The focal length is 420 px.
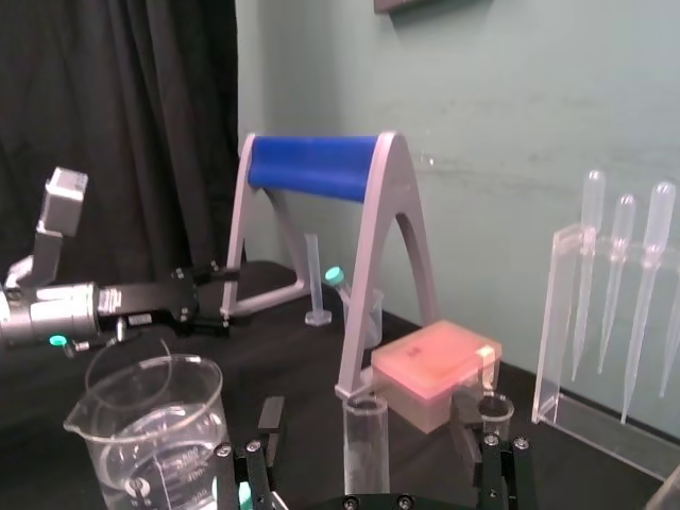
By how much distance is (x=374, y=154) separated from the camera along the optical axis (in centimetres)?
41.4

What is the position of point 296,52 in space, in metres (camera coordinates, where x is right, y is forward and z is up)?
(-0.127, 1.117, 0.562)

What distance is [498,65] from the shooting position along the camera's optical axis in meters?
0.694

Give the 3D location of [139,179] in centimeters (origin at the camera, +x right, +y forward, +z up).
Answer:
(-50.4, 102.6, 20.4)

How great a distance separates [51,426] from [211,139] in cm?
69.0

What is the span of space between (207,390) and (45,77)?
108.0 cm

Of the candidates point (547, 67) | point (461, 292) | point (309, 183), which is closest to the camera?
point (309, 183)

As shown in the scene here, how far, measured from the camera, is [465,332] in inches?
18.63

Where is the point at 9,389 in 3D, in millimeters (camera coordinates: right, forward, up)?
(-410, 507, -156)

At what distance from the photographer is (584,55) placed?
59.1 centimetres

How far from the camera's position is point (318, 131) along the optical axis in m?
1.125

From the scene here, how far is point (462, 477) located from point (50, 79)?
4.017 ft

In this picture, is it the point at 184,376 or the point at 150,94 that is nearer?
the point at 184,376

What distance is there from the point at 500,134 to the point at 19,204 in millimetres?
1152

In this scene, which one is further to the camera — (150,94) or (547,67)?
(150,94)

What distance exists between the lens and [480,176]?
0.772 meters

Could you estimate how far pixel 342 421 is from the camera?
0.425 meters

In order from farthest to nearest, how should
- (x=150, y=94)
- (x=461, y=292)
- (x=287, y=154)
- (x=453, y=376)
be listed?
(x=150, y=94) > (x=461, y=292) > (x=287, y=154) > (x=453, y=376)

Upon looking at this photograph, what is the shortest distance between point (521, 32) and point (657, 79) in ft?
0.697

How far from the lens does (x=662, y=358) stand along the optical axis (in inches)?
22.82

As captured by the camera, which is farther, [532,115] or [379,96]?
[379,96]

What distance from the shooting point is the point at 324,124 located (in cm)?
109.8

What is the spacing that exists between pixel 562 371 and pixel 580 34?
0.481 meters
